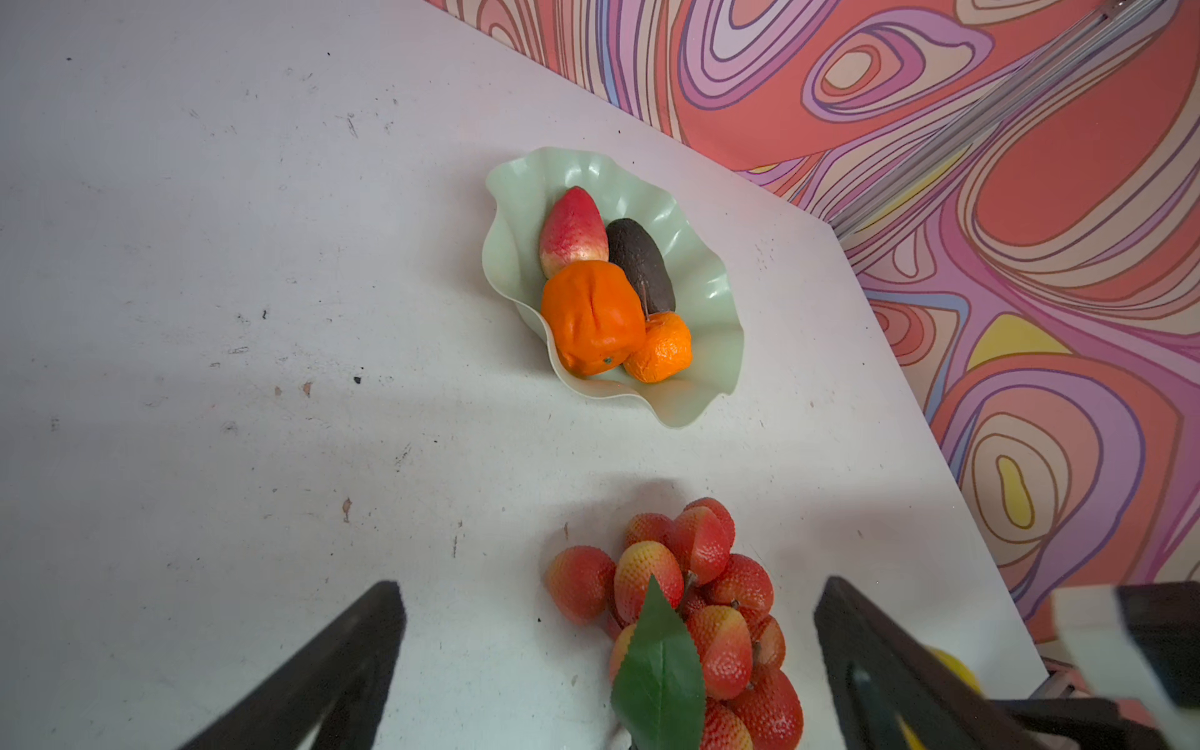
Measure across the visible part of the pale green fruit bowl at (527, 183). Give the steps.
True span ≈ 21.5 cm
Edges: (522, 158), (705, 408)
Apparent span = √((705 - 522)² + (408 - 158)²) = 310 px
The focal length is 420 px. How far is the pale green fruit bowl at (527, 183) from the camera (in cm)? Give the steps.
Distance from the camera = focal length · true span / apparent span = 420 · 21.5 / 310 = 29.1 cm
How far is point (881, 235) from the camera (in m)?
0.818
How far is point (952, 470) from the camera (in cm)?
67.3
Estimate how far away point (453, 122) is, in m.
0.372
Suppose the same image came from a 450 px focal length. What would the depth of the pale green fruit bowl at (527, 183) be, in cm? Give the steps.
Distance from the camera = focal length · true span / apparent span = 450 · 21.5 / 310 = 31.2 cm
